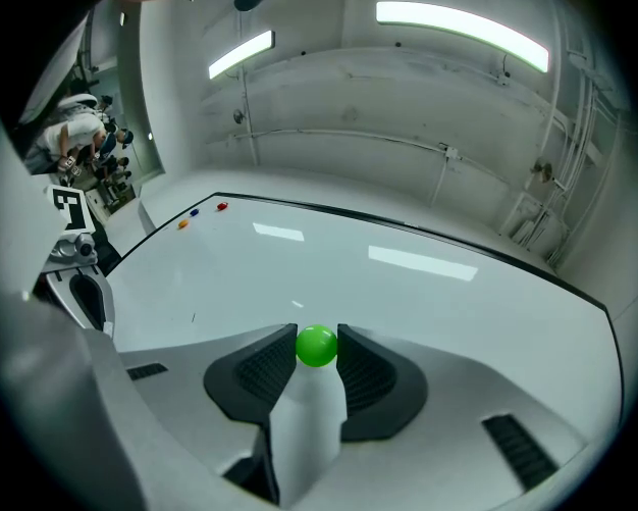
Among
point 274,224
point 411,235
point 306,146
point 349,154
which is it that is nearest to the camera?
point 411,235

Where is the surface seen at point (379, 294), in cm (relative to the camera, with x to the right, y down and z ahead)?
(6.1, 3.9, 14.7)

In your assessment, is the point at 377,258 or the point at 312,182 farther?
the point at 312,182

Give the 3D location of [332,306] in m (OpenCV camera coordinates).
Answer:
(0.013, 0.049, 0.142)

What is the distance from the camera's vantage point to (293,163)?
1759 millimetres

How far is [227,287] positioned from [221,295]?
0.01m

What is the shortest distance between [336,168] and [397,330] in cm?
175.6

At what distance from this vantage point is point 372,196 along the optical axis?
127.3 cm

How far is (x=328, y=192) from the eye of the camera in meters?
1.32

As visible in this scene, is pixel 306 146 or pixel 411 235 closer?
pixel 411 235

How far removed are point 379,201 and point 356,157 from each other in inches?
22.35

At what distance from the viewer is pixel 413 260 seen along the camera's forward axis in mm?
175

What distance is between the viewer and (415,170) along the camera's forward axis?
1.15 metres

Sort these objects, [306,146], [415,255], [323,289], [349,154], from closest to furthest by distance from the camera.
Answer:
[323,289] < [415,255] < [349,154] < [306,146]

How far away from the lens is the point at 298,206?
308 millimetres

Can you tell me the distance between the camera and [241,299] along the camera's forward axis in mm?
156

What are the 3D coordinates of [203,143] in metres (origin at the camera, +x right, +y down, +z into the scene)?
(-2.322, -2.225, 2.228)

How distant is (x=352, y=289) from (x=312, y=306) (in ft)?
0.15

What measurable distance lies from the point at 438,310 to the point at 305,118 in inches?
83.46

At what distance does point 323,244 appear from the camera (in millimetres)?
213

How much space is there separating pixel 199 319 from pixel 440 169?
1.58 metres

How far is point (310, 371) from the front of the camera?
10.1cm

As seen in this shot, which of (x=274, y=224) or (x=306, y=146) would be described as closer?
(x=274, y=224)
